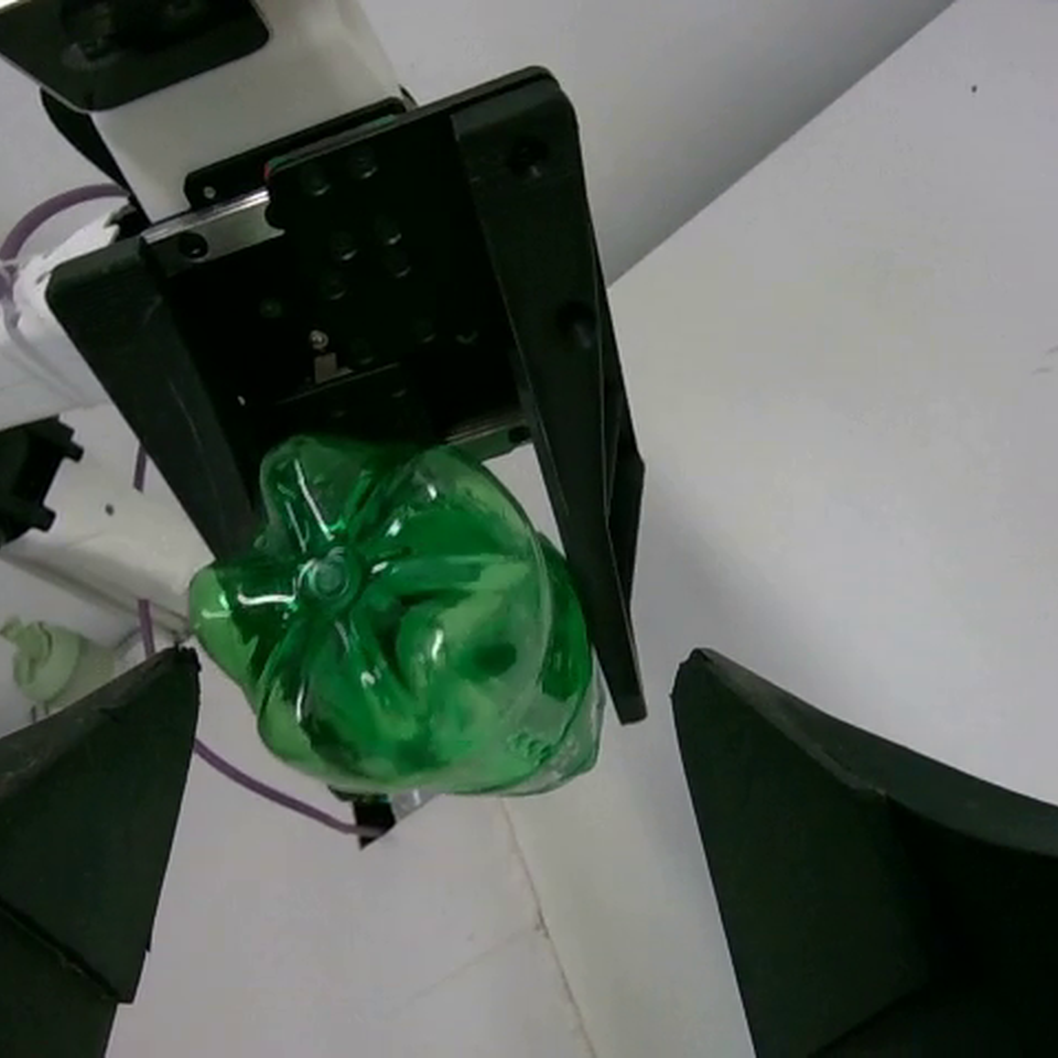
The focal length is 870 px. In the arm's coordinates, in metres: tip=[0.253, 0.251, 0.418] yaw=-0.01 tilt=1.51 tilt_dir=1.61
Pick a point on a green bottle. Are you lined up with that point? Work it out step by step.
Green bottle: pixel (400, 629)
Spot straight below the gripper: (549, 738)
Error right in the picture ≈ 0.006 m, after correcting for the viewing angle (in raw pixels, the point is left of the landing spot)
Error up in the picture ≈ -0.003 m
Picture right, in the arm's axes = (cos(yaw), sin(yaw)) = (cos(-0.01), sin(-0.01)) = (1.000, -0.010)
Picture up, in the arm's axes = (-sin(yaw), cos(yaw)) = (0.010, 1.000)
Move = error right × picture right + error up × picture up = 0.006 × (1.000, -0.010) + (-0.003) × (0.010, 1.000) = (0.006, -0.003) m
New position = tip + move = (0.253, 0.251) + (0.006, -0.003) = (0.259, 0.248) m
Length of the move = √(0.006² + (-0.003)²) = 0.007 m
Lined up (within 0.02 m)? 0.007 < 0.02, so yes
